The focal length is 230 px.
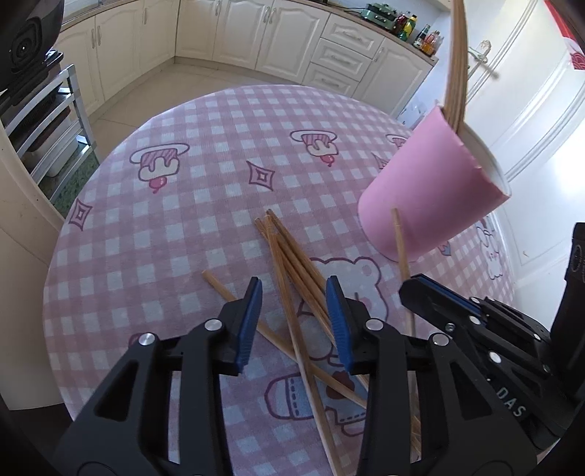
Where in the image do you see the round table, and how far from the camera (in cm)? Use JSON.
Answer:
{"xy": [146, 227], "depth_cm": 12.8}

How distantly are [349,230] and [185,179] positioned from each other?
13.3 cm

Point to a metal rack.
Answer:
[48, 121]

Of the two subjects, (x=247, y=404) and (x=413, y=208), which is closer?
(x=247, y=404)

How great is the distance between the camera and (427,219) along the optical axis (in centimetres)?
12.9

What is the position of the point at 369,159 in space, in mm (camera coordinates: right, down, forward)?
(81, -72, 230)

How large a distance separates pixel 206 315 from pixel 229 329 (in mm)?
49

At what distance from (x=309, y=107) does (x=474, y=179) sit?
0.21 meters

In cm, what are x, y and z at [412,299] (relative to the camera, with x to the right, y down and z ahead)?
(6.7, 4.2, 11.1)

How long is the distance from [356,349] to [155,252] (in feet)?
0.41

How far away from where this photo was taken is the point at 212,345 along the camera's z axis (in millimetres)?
68

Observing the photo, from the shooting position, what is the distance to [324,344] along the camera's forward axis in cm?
12.8

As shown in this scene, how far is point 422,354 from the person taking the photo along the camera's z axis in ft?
0.20

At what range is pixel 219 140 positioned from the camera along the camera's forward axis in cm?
18.2

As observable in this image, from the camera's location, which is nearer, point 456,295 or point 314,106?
point 456,295

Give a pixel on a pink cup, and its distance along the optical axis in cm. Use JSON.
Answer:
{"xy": [431, 190], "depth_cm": 11.7}

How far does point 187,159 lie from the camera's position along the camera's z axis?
16.3 centimetres

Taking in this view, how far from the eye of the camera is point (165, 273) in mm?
120

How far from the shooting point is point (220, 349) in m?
0.07

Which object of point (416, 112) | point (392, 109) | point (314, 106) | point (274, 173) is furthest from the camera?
point (392, 109)
